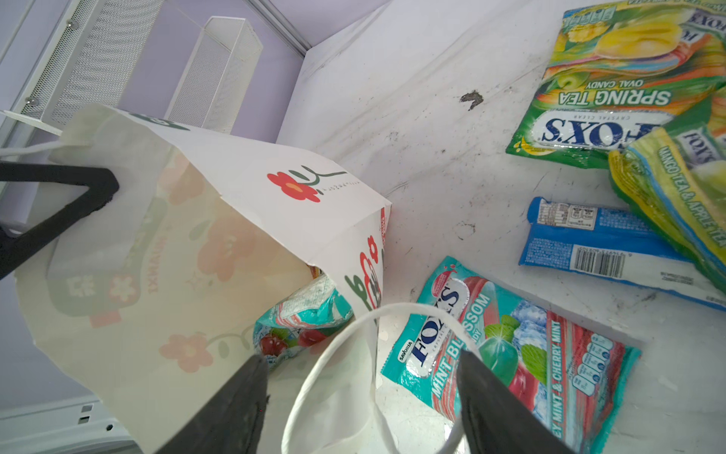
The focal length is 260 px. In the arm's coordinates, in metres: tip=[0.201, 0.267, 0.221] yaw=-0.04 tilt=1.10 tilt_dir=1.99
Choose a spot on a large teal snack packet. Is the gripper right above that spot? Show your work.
Large teal snack packet: at (563, 367)
Spot straight below the gripper: (493, 356)
Offset right in the image ≈ 0.044 m
Offset up in the image ≈ -0.007 m
Image right, in the arm's axes = (cos(yaw), sin(yaw)) = (cos(-0.04), sin(-0.04)) = (0.999, -0.040)
Image up, in the arm's axes = (-sin(yaw), cos(yaw)) = (0.040, 0.999)
Move = offset right × image right + offset up × image up = 0.044 × (0.999, -0.040) + (-0.007) × (0.040, 0.999) = (0.044, -0.009) m
Goal = tip + move = (0.201, 0.267) + (0.044, -0.009) = (0.245, 0.258) m
Distance to move = √(0.044² + (-0.009)²) = 0.045 m
Lined up (within 0.02 m)? 0.045 ≥ 0.02, so no
